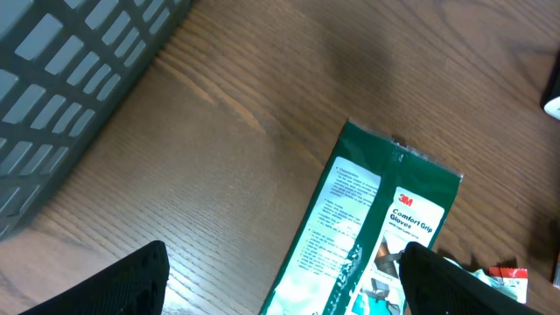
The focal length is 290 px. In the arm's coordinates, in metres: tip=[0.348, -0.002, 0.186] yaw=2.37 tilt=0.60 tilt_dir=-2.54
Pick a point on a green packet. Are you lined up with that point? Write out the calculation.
Green packet: at (383, 197)
Where the gripper would land if lowered vertically: (255, 216)
Gap right in the image ≈ 0.128 m
Gap up in the image ≈ 0.020 m
Image right, in the arm's axes = (cos(yaw), sin(yaw)) = (cos(2.37), sin(2.37)) = (-0.717, 0.697)
Image up, in the arm's axes = (-sin(yaw), cos(yaw)) = (-0.697, -0.717)
Move = gap right × image right + gap up × image up = 0.128 × (-0.717, 0.697) + 0.020 × (-0.697, -0.717) = (-0.106, 0.075) m
Goal = tip + move = (0.348, -0.002) + (-0.106, 0.075) = (0.242, 0.073) m
Distance to move = √((-0.106)² + 0.075²) = 0.130 m
Lined up (within 0.02 m)? 0.130 ≥ 0.02, so no
